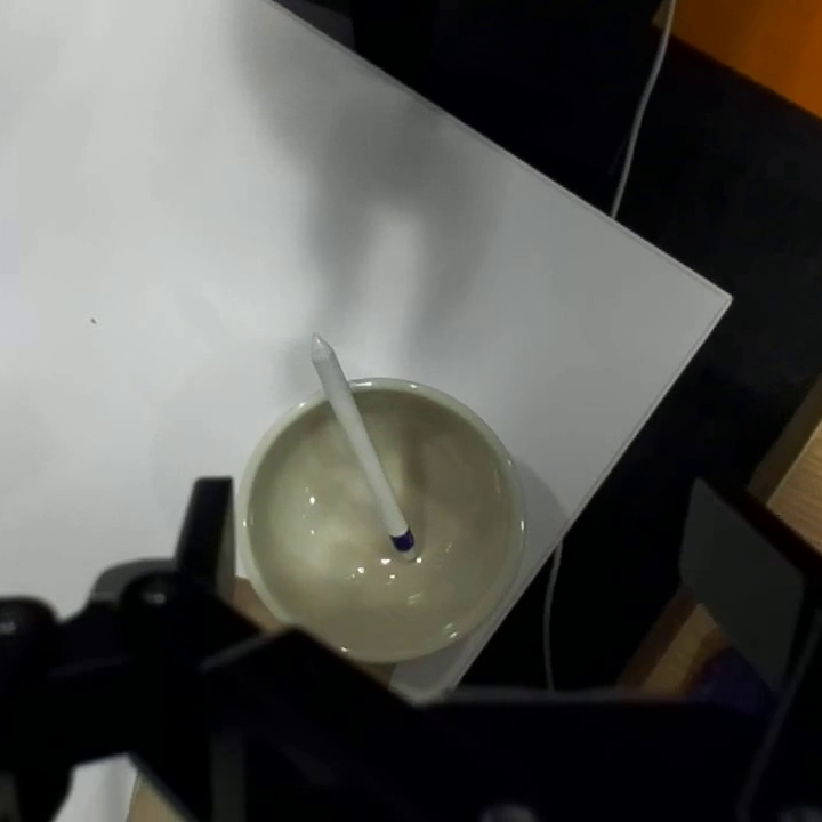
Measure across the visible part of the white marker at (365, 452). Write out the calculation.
Physical size ≈ 12.5 cm
Edges: (313, 337), (413, 558)
Size in pixels = √((413 - 313)² + (558 - 337)²) = 243 px
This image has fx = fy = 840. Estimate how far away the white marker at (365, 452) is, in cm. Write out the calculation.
Depth = focal length · physical size / size in pixels = 840 · 12.5 / 243 = 43.2 cm
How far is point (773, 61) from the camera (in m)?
1.095
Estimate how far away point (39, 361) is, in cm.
44.7
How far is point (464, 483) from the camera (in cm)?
41.6
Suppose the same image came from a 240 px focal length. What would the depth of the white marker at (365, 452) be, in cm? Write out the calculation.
Depth = focal length · physical size / size in pixels = 240 · 12.5 / 243 = 12.3 cm
